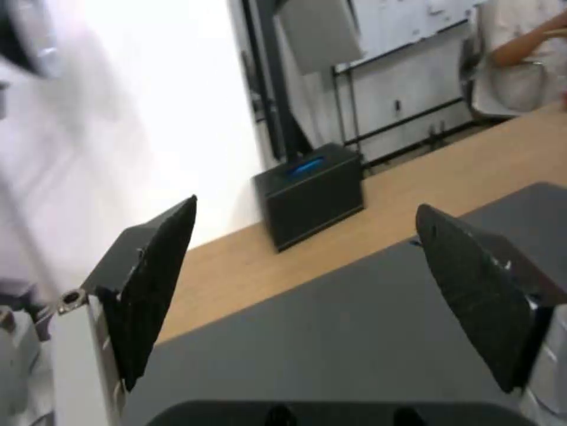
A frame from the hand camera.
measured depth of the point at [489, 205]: 2 feet
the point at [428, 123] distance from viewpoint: 10 feet
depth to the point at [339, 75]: 9 feet
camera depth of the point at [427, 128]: 10 feet
